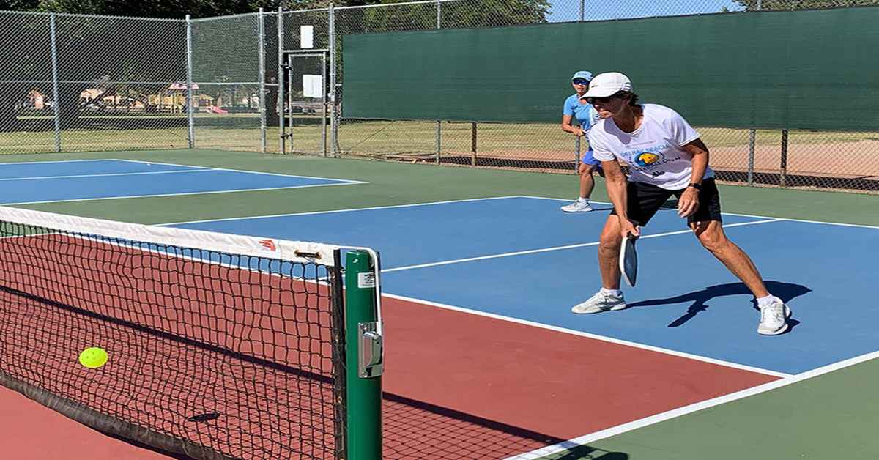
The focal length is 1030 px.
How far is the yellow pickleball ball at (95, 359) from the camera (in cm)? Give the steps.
Edge pixels: (77, 358), (108, 358)
True size ~ 15.9 cm
Size in pixels = 108 - 77 = 31 px
Depth = focal length * true size / size in pixels = 1030 * 15.9 / 31 = 528.3 cm
